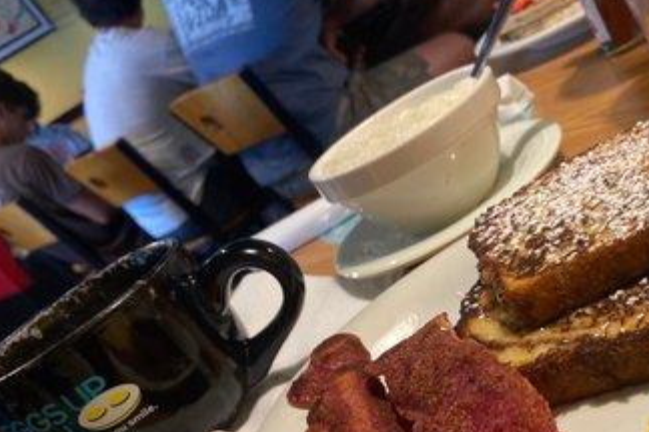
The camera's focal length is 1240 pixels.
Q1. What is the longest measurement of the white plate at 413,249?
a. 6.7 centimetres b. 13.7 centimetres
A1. b.

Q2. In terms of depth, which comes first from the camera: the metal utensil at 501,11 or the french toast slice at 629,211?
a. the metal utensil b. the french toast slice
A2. b.

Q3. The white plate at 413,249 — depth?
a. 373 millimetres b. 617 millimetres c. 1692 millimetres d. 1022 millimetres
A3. b.

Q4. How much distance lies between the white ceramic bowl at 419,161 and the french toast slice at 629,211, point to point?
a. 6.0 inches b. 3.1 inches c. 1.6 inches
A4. a.

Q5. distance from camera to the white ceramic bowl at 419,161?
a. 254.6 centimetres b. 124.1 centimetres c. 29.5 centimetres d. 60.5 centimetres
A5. d.

